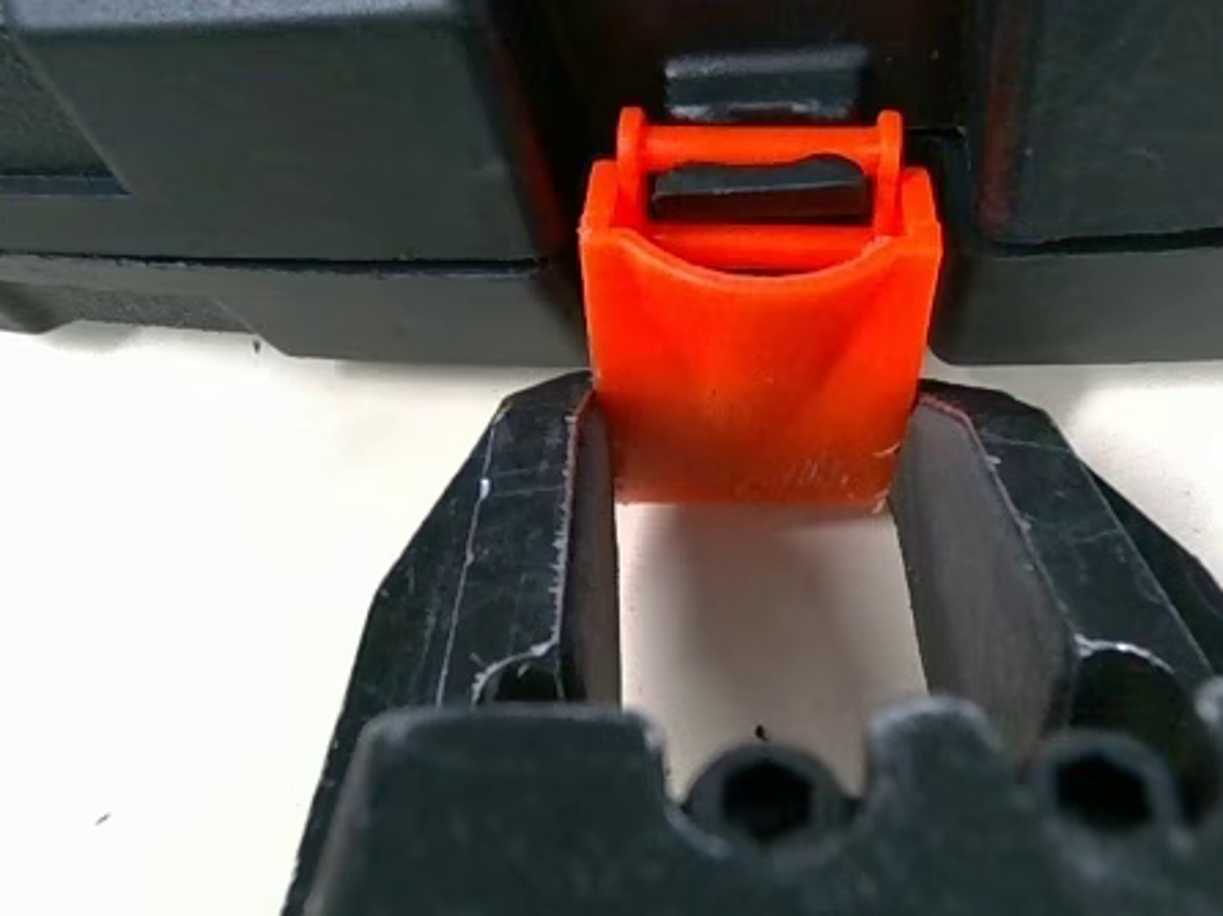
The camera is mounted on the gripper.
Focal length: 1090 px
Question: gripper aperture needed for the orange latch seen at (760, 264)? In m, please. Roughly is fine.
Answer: Best guess: 0.03 meters.

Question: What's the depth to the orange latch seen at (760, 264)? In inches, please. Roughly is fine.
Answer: Looks like 4 inches.

